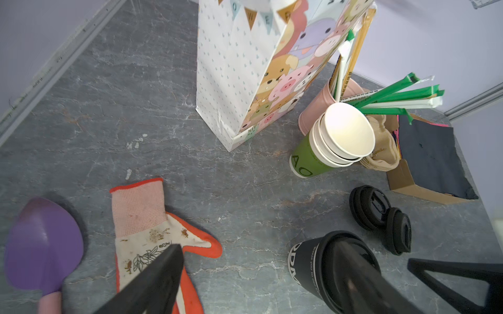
If the image were rotated 180 degrees in its own plane, which side of the orange-and-white glove at 149,228 would the purple scoop at 44,247 be on, left or right?
Right.
Someone directly behind the camera, looking where it looks, wants to face the purple scoop at 44,247. Should they turn right or left?
Left.
If the gripper sweeps from the far left of the camera view to the far right, does it pass the orange-and-white glove at 149,228 before or after passing its current position?
Before.
